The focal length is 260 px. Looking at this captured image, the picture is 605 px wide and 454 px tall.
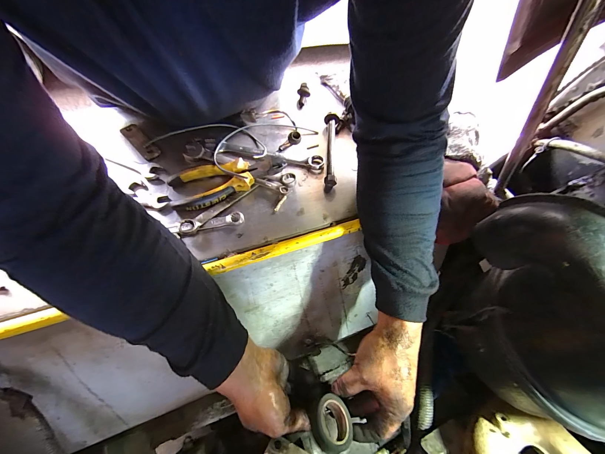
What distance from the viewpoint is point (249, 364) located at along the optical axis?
29.9 cm

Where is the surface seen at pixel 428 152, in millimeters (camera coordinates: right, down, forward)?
(139, -83, 288)

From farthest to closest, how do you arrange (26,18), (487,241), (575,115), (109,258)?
(575,115), (487,241), (109,258), (26,18)

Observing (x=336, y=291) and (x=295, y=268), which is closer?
(x=295, y=268)

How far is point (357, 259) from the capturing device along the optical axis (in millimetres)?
410

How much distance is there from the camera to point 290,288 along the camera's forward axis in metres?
0.385

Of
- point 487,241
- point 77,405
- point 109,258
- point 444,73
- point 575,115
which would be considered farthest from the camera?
point 575,115

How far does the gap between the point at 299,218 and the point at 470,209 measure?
23.6 centimetres

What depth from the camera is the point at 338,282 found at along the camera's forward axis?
0.413 metres

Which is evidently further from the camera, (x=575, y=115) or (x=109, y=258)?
(x=575, y=115)

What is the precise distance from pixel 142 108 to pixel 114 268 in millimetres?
207

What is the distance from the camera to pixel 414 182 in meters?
0.292

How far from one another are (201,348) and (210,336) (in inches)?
0.53

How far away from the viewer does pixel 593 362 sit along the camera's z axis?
24.4 cm

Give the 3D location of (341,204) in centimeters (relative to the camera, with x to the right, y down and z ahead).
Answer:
(5.7, -3.2, 38.0)

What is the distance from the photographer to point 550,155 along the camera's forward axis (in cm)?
47.1

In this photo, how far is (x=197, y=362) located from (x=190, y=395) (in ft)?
0.592

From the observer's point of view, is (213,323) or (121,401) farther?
(121,401)

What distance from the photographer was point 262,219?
0.352 meters

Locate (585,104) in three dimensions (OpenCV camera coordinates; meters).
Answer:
(0.431, -0.186, 0.397)

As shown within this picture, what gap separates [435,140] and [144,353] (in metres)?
0.443

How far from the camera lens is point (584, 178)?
0.315m

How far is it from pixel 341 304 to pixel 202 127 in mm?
361
